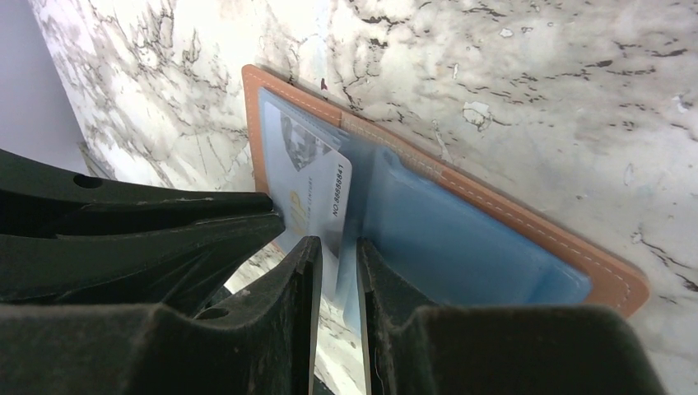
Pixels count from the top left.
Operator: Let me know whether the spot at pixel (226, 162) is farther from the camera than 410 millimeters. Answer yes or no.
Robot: No
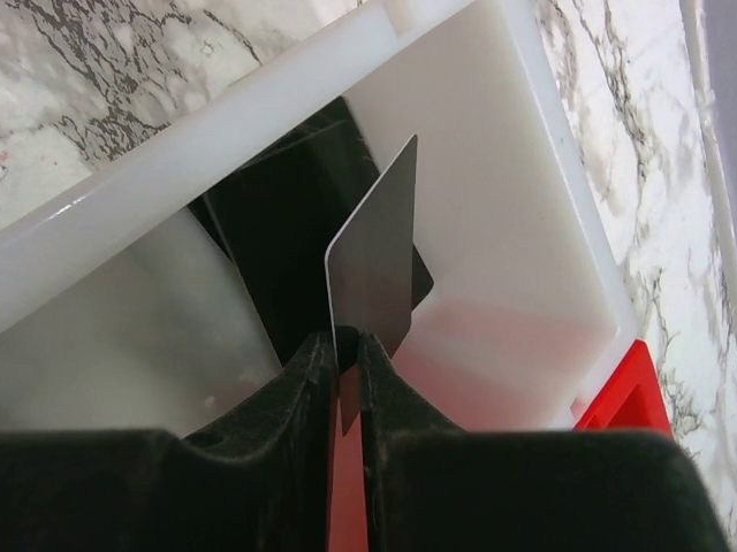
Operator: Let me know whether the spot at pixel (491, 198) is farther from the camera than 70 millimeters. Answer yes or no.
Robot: Yes
